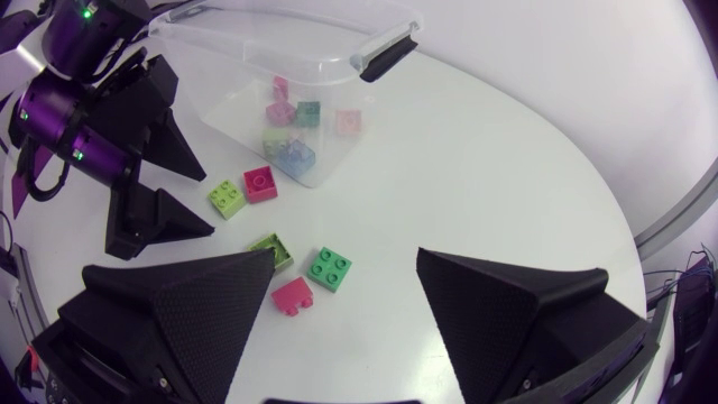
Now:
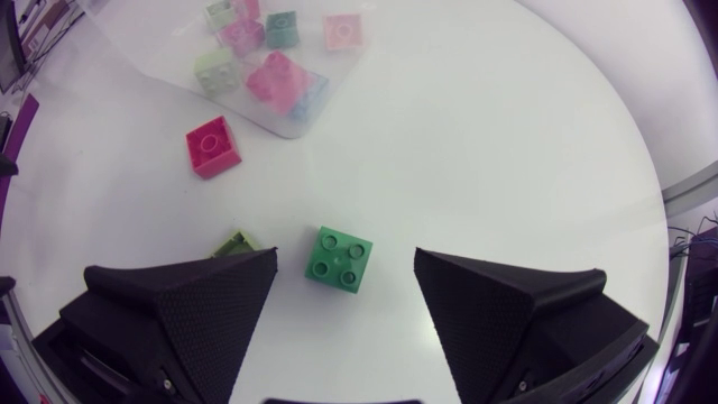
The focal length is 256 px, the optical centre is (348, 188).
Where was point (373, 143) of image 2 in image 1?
[361, 195]
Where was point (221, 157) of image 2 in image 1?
[266, 191]
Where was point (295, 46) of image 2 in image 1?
[317, 126]
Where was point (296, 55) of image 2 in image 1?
[317, 132]
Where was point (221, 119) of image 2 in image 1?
[268, 168]
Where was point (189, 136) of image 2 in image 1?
[245, 174]
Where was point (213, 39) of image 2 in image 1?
[259, 110]
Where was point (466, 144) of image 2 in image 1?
[424, 200]
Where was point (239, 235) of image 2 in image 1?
[274, 235]
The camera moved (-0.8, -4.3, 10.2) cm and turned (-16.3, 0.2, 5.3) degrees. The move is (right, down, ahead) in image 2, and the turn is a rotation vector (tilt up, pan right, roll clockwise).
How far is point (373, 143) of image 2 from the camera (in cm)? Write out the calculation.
Match in image 1: (361, 195)
Lens distortion: small
Without the rotation = (361, 195) rotated by (16.3, -0.2, -5.3) degrees = (358, 120)
Disparity in y = 120 − 143 = -23 px
Pixels from centre = 120 − 188 = -68 px
Depth = (focal length × move down − pixels from centre × move ahead) ÷ disparity = (256 × (-4.3) − (-68) × 10.2) ÷ (-23) = (-1100.8 − (-693.6)) ÷ (-23) = -407.2 ÷ (-23) = 17.7 cm
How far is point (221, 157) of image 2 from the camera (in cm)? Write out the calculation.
Match in image 1: (266, 191)
Lens distortion: too large to triangulate
Depth ≈ 15.1 cm
